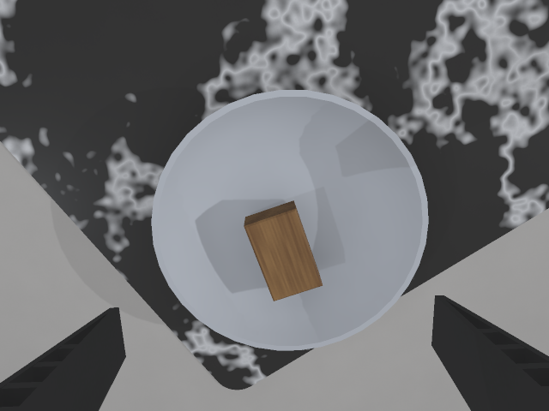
<question>What depth does the camera see the block located at (282, 251) at? In inches, please. Round it. Don't use digits.</question>
<answer>eight inches</answer>
<question>Can you estimate how far the point at (101, 119) is from the block located at (282, 251)? In inches, please. Round it. Don't use digits.</question>
<answer>five inches</answer>
<question>Tell me if the bowl located at (333, 198) is nearer to the camera than 10 inches. Answer yes or no.</question>
<answer>yes</answer>
<question>What is the Euclidean distance between the point at (261, 143) and the bowl located at (333, 198)? In inches, please. Round it. Don't use digits.</question>
<answer>two inches</answer>
<question>What depth does the camera see the point at (256, 139) at? In inches, please. Round it. Don't use digits.</question>
<answer>eight inches</answer>
<question>Depth estimate for the point at (26, 143), please. In inches, please. Round it. Don't use digits.</question>
<answer>eight inches</answer>
